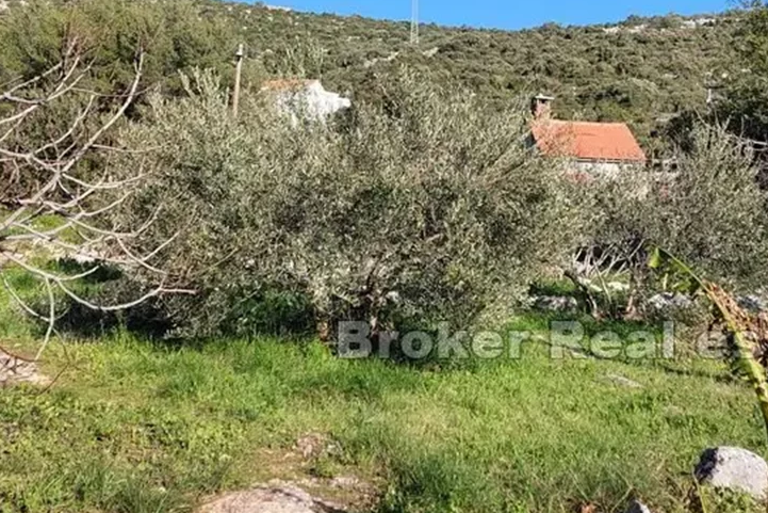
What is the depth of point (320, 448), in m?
7.02
